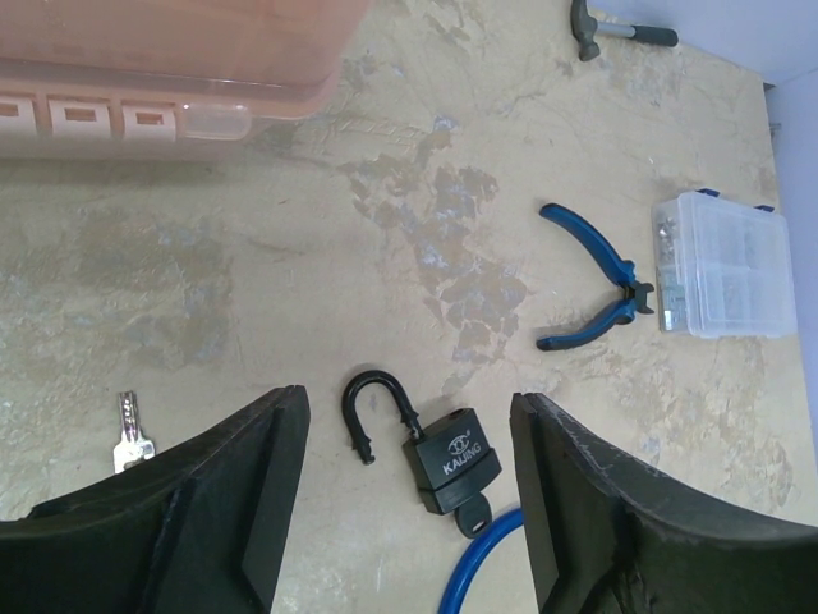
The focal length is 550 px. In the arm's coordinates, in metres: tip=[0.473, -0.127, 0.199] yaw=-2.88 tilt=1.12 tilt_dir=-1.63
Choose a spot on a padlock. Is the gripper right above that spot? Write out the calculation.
Padlock: pixel (450, 458)
Going straight down, the gripper lands at: (233, 406)
Error right in the image: about 0.130 m
Error up in the image: about -0.031 m
Image right, in the arm's axes = (cos(yaw), sin(yaw)) = (cos(-2.88), sin(-2.88)) = (-0.966, -0.259)
Image up, in the arm's axes = (-sin(yaw), cos(yaw)) = (0.259, -0.966)
Move = error right * image right + error up * image up = 0.130 * (-0.966, -0.259) + (-0.031) * (0.259, -0.966) = (-0.134, -0.004) m
Target = tip + move = (0.473, -0.127) + (-0.134, -0.004) = (0.339, -0.131) m
Distance to move = sqrt((-0.134)^2 + (-0.004)^2) = 0.134 m
Lined up (within 0.02 m)? 0.134 >= 0.02, so no
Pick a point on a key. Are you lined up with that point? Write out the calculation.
Key: pixel (473, 517)
Going straight down, the gripper lands at: (233, 406)
Error right in the image: about 0.155 m
Error up in the image: about -0.070 m
Image right, in the arm's axes = (cos(yaw), sin(yaw)) = (cos(-2.88), sin(-2.88)) = (-0.966, -0.259)
Image up, in the arm's axes = (-sin(yaw), cos(yaw)) = (0.259, -0.966)
Move = error right * image right + error up * image up = 0.155 * (-0.966, -0.259) + (-0.070) * (0.259, -0.966) = (-0.168, 0.027) m
Target = tip + move = (0.473, -0.127) + (-0.168, 0.027) = (0.305, -0.100) m
Distance to move = sqrt((-0.168)^2 + 0.027^2) = 0.170 m
Lined up (within 0.02 m)? 0.170 >= 0.02, so no
